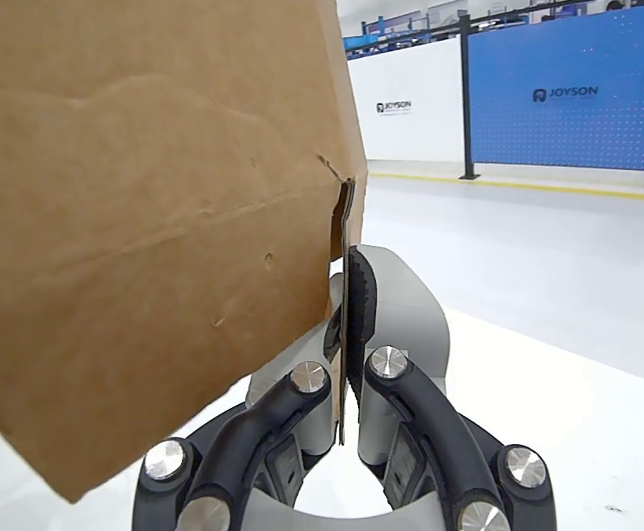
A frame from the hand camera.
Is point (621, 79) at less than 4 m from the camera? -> Yes.
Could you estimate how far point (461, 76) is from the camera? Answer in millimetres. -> Around 2659 mm.
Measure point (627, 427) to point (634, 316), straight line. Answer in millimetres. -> Around 1341 mm.
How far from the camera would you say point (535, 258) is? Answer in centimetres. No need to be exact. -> Around 177 cm.
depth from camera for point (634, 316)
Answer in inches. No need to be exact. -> Around 51 in.
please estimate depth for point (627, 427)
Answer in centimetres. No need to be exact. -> Around 30 cm.
